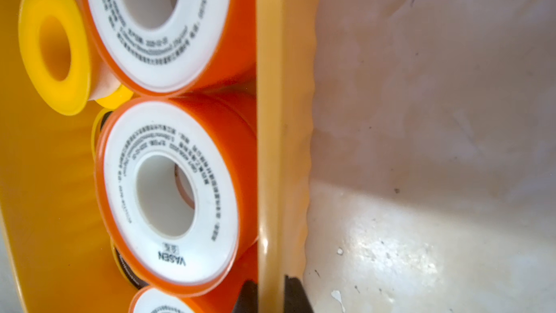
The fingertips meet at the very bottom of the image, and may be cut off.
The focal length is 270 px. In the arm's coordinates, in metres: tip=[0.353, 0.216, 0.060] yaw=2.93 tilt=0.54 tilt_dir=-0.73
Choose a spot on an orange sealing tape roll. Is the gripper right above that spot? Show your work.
Orange sealing tape roll: at (176, 147)
Spot straight below the gripper: (316, 234)
Offset right in the picture ≈ -0.039 m
Offset up in the picture ≈ 0.046 m
Picture right, in the arm's axes = (cos(yaw), sin(yaw)) = (cos(2.93), sin(2.93)) = (-0.978, 0.210)
Picture up, in the arm's axes = (-sin(yaw), cos(yaw)) = (-0.210, -0.978)
Move = offset right × picture right + offset up × picture up = -0.039 × (-0.978, 0.210) + 0.046 × (-0.210, -0.978) = (0.028, -0.053) m
Target = tip + move = (0.353, 0.216) + (0.028, -0.053) = (0.381, 0.163) m
Distance to move = √(0.028² + (-0.053)²) = 0.060 m
Lined up (within 0.02 m)? 0.060 ≥ 0.02, so no
